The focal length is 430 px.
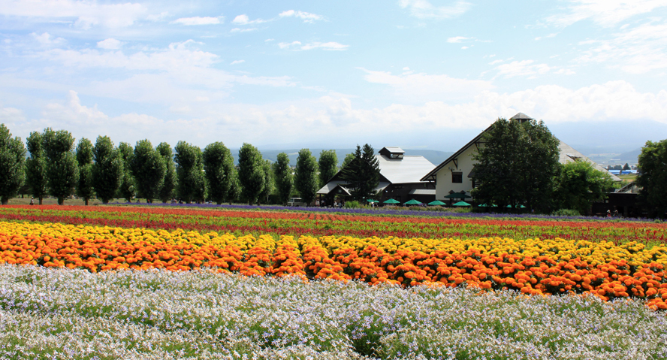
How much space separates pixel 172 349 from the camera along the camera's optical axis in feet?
13.9

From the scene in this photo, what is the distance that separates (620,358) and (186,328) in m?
4.51

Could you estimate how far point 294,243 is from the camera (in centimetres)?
1031

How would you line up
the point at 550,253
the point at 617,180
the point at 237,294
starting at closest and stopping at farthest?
the point at 237,294
the point at 550,253
the point at 617,180

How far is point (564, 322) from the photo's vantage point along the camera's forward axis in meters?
5.18

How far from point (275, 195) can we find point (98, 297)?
6186 centimetres

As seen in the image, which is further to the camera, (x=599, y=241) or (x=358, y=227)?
(x=358, y=227)

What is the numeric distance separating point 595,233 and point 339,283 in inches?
428

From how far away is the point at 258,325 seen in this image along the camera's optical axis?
4.87 meters

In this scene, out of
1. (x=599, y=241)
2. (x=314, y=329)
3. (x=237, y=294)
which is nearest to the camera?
(x=314, y=329)

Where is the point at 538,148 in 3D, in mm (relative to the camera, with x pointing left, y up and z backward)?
(-15343, 2364, -31779)

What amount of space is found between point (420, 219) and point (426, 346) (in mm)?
15399

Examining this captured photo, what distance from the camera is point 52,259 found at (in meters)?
9.75

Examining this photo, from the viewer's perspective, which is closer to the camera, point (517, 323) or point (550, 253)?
point (517, 323)

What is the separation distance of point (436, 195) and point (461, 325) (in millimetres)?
40582

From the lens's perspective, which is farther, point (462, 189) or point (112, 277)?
point (462, 189)

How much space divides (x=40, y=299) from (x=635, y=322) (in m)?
7.59

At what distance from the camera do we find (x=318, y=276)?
7918 mm

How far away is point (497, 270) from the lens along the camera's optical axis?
8.06 metres

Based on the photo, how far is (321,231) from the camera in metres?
13.5

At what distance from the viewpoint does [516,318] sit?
5.13m

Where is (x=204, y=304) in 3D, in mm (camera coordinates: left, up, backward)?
(1655, -1593, -5501)

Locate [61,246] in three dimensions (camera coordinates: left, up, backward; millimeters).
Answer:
(6729, -1652, -10576)
